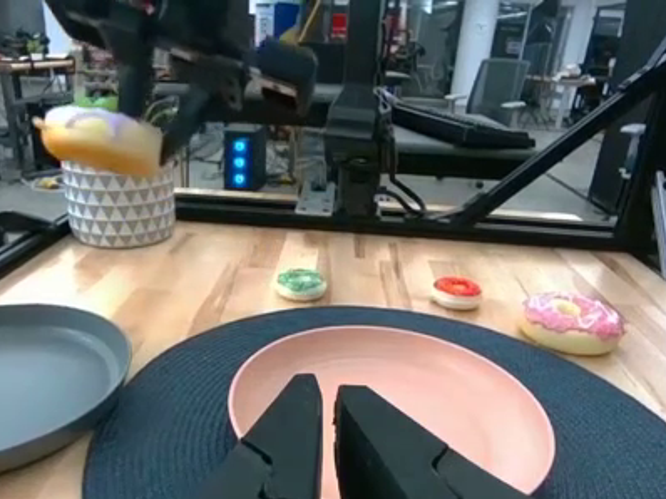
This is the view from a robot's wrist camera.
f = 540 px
Q: To find the donut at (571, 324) in a copy of this photo flipped top-to-bottom, should you look on the left or right? Format: JSON
A: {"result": "right"}
Q: With a left-right mirroring error, which side of the gripper would the donut show up on in the camera image, right or left? Format: JSON
A: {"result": "left"}
